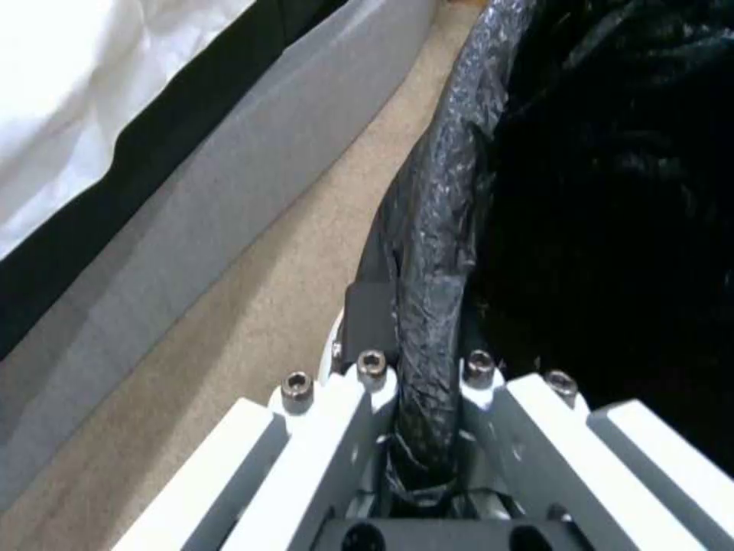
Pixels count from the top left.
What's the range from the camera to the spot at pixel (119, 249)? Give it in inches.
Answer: 16.6 in
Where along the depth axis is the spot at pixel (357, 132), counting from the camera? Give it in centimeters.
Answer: 75.9 cm
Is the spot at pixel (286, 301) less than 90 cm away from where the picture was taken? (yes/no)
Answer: Yes
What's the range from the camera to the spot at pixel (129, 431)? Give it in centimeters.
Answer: 47.1 cm
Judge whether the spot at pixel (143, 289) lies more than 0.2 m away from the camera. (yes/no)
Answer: Yes
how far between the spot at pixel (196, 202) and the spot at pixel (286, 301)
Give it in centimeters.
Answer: 16.4 cm
